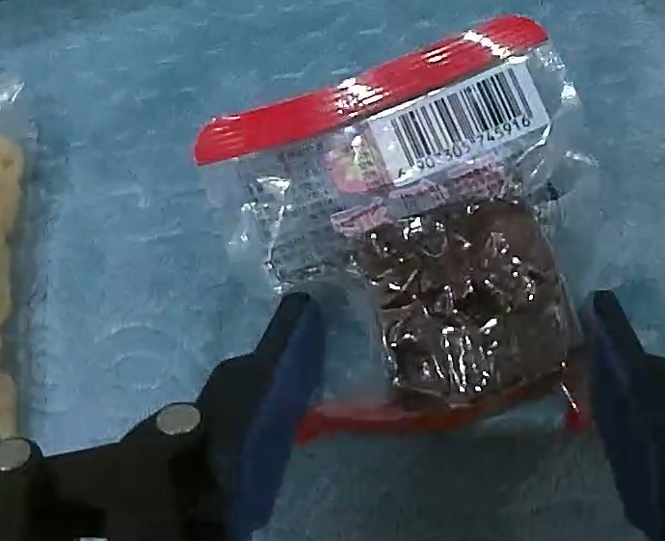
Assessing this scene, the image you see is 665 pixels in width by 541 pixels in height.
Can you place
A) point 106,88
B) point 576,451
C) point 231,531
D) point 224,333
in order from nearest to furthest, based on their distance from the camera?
1. point 231,531
2. point 576,451
3. point 224,333
4. point 106,88

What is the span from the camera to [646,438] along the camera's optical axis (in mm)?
74

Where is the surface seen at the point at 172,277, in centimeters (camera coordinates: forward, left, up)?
(14.2, 3.9, -0.3)

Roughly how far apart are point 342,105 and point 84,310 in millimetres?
84

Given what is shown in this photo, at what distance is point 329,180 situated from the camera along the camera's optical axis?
129 millimetres

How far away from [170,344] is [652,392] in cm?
10.4

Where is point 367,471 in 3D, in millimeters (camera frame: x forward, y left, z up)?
(125, -6, -44)

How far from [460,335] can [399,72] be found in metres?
0.061

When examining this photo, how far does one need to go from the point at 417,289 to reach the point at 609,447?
4.7cm

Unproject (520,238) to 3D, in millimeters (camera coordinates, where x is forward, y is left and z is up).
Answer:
(115, -38, 6)

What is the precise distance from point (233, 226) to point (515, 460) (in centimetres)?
8.0

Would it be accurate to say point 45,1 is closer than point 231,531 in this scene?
No

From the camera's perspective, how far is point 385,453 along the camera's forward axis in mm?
124

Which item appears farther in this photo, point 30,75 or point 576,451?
point 30,75

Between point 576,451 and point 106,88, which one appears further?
point 106,88

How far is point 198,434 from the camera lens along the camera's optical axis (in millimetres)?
82

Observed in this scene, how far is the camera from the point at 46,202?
0.504ft

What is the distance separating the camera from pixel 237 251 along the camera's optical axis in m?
0.133

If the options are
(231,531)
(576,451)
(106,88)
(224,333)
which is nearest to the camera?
(231,531)

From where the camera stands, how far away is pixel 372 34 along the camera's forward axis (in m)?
0.144

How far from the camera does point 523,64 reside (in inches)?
4.88

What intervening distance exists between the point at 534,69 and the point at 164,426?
10.7 centimetres

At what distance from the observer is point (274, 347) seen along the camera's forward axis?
0.339 feet
